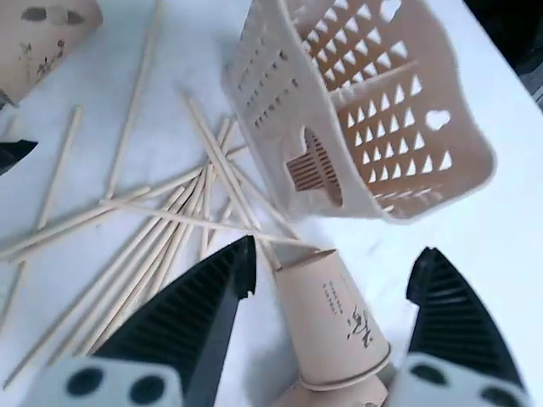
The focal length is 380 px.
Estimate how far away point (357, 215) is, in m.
0.200
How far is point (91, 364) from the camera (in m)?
0.075
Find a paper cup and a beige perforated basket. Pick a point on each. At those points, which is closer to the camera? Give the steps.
Paper cup: at (342, 348), depth ~ 25.5 cm
Beige perforated basket: at (359, 127), depth ~ 28.6 cm
Compare the depths: 25.5 < 28.6
Answer: paper cup
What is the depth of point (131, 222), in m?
0.294
